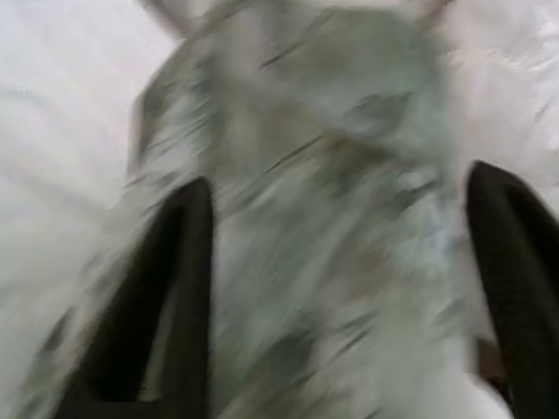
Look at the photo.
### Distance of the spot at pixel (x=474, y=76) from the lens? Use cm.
The camera sees the spot at pixel (x=474, y=76) at a depth of 106.2 cm.

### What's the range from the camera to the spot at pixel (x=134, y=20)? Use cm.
From the viewpoint of this photo, the spot at pixel (x=134, y=20) is 81.3 cm away.

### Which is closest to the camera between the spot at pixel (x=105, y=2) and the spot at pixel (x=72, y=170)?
Checking the spot at pixel (x=105, y=2) against the spot at pixel (x=72, y=170), the one with less depth is the spot at pixel (x=72, y=170).

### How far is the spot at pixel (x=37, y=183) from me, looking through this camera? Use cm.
The spot at pixel (x=37, y=183) has a depth from the camera of 56.6 cm.

